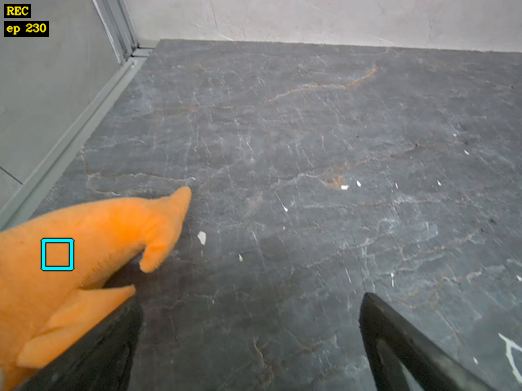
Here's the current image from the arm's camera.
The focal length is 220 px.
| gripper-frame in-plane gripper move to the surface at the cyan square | Left by 10.2 cm and up by 0.6 cm. |
